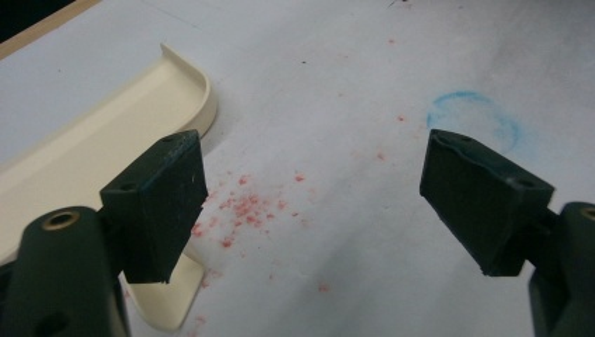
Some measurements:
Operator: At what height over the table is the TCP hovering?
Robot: Around 5 centimetres.
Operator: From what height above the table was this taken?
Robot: Around 14 centimetres.
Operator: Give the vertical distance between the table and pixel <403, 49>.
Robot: Around 0 centimetres.
